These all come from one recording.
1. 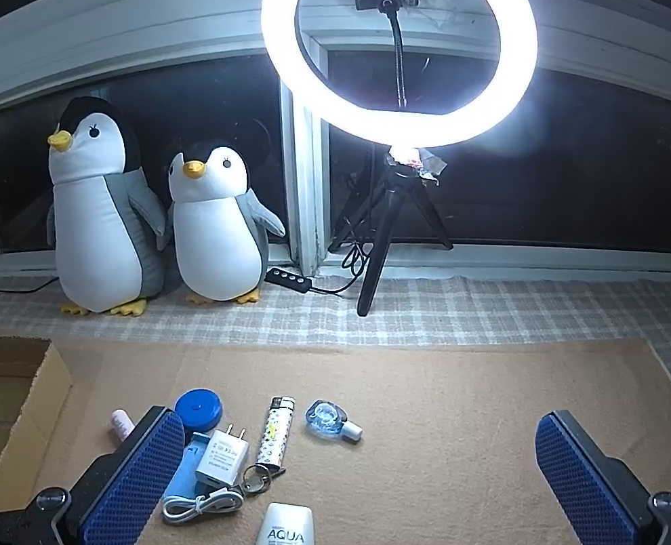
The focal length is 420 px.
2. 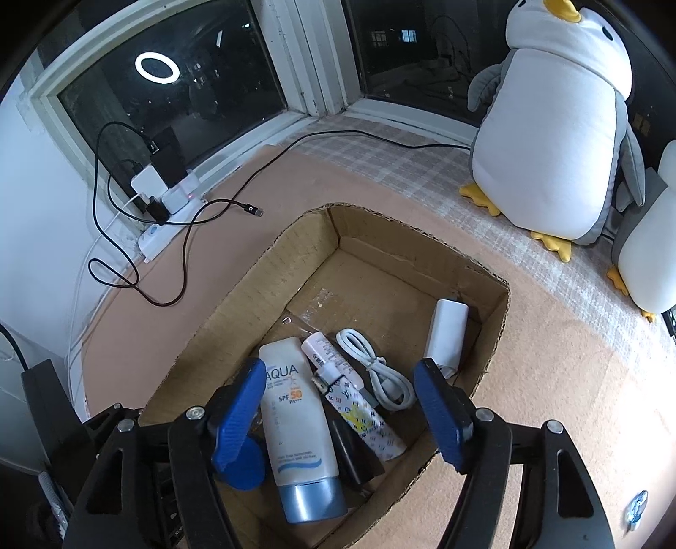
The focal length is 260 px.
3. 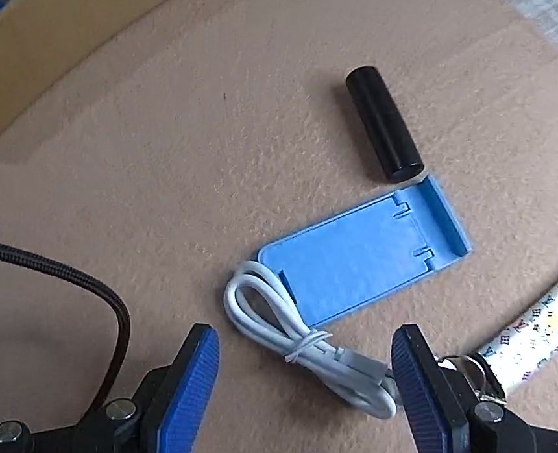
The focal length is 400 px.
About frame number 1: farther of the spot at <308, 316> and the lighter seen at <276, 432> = The spot at <308, 316>
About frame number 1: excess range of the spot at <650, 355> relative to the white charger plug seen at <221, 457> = 100 millimeters
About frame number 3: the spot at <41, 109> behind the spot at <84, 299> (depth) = 33 millimeters
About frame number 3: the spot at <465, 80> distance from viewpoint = 176 millimeters
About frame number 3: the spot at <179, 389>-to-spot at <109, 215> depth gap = 84 millimeters
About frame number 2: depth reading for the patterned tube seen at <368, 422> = 154 millimeters
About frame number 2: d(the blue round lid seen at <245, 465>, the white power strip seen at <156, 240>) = 338 millimeters
